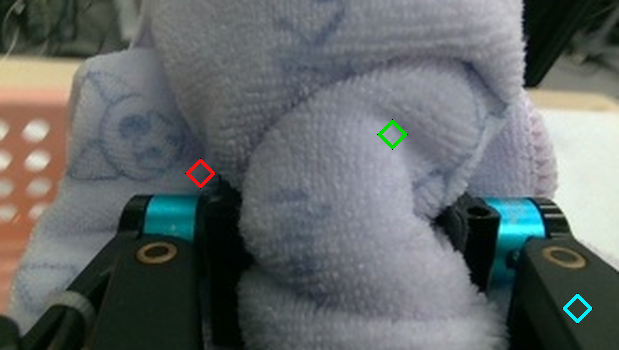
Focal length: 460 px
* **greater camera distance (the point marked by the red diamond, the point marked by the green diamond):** the point marked by the red diamond
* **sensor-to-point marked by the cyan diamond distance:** 6.3 cm
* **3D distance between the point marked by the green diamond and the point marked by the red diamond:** 4.2 cm
